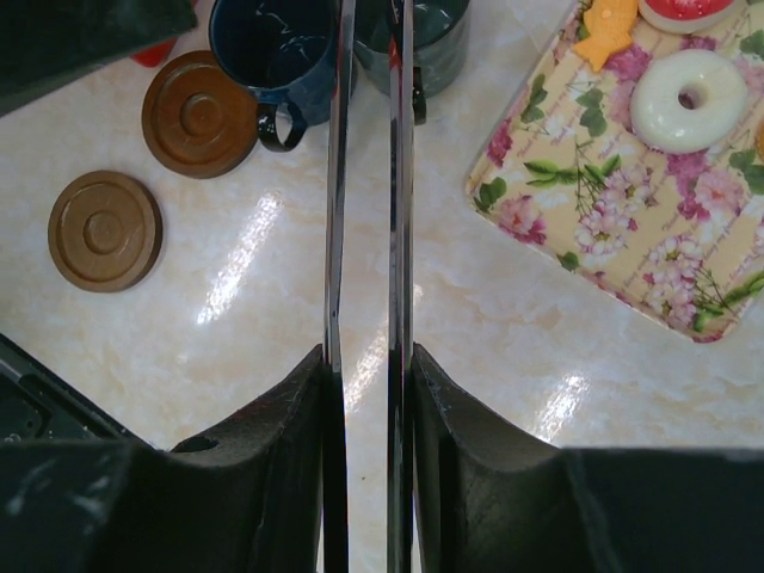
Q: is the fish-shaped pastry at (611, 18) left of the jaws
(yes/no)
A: No
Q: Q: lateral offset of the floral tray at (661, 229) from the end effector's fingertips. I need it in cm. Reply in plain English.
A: The arm's lateral step to align the jaws with the floral tray at (661, 229) is 21.0 cm to the right.
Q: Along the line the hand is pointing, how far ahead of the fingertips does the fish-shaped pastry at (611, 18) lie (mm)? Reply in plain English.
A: Projected onto the approach axis, the distance from the fingertips to the fish-shaped pastry at (611, 18) comes to 285 mm.
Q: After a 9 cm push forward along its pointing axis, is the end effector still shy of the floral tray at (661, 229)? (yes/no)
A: Yes
